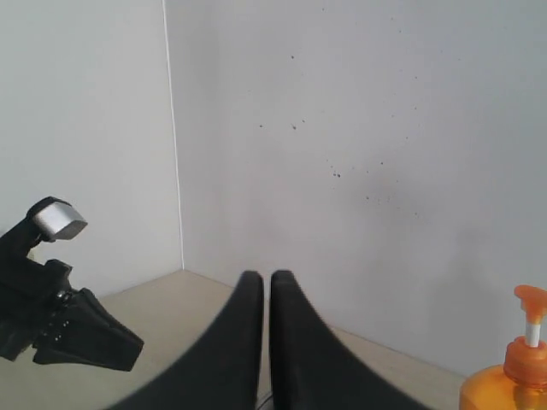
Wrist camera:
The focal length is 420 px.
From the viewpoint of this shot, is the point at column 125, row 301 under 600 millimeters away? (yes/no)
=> No.
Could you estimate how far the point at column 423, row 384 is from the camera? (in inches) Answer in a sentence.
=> In this image, the depth of the point at column 423, row 384 is roughly 26.7 inches.
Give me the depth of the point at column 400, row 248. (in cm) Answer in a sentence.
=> The point at column 400, row 248 lies at roughly 75.3 centimeters from the camera.
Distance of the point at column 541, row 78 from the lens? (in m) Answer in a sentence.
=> Along the camera's viewing axis, the point at column 541, row 78 is 0.576 meters out.
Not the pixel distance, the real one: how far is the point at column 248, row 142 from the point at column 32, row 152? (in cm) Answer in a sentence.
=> Between the point at column 248, row 142 and the point at column 32, row 152, the distance is 45.1 centimeters.
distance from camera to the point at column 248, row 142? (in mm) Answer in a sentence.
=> The depth of the point at column 248, row 142 is 975 millimeters.
